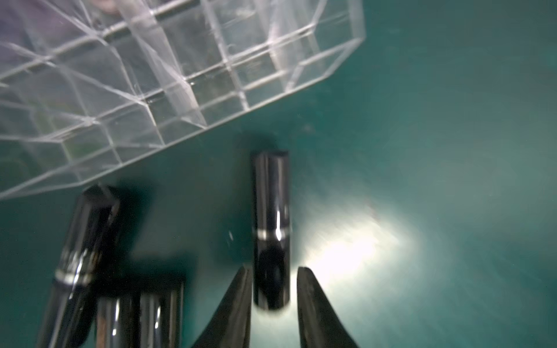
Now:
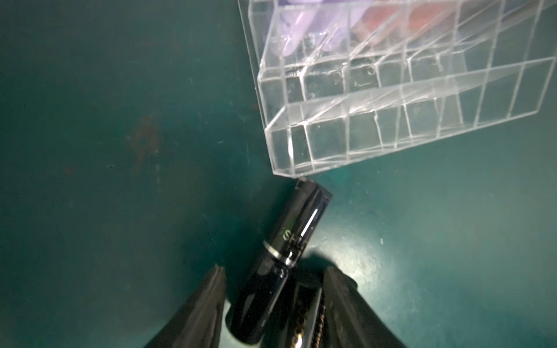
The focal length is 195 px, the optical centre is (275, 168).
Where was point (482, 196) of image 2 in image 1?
[377, 163]
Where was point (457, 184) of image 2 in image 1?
[331, 154]
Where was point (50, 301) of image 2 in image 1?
out of view
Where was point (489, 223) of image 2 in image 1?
[394, 195]
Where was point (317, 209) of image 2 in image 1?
[91, 220]
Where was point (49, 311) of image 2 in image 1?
out of view
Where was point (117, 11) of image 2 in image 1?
out of view
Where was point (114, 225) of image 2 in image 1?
out of view
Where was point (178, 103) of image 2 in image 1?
out of view
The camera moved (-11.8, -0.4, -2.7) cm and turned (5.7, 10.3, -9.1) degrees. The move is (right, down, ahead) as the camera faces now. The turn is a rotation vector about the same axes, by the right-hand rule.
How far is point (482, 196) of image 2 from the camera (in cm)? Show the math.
Same point in image 1: (377, 163)
Lens distortion: small
Corrected for the turn = (377, 163) rotated by (-5.7, -10.3, 9.1) degrees = (334, 195)
Parallax in x = 334 − 482 = -148 px
Pixels from centre = 334 − 275 = 59 px
Depth = (focal length × move right − pixels from centre × move ahead) ÷ parallax = (195 × (-11.8) − 59 × (-2.7)) ÷ (-148) = (-2301 − (-159.3)) ÷ (-148) = -2141.7 ÷ (-148) = 14.5 cm
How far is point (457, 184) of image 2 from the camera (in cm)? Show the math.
Same point in image 1: (331, 154)
Lens distortion: small
Corrected for the turn = (331, 154) rotated by (-5.7, -10.3, 9.1) degrees = (295, 180)
Parallax in x = 295 − 457 = -162 px
Pixels from centre = 295 − 275 = 20 px
Depth = (focal length × move right − pixels from centre × move ahead) ÷ parallax = (195 × (-11.8) − 20 × (-2.7)) ÷ (-162) = (-2301 − (-54)) ÷ (-162) = -2247 ÷ (-162) = 13.9 cm
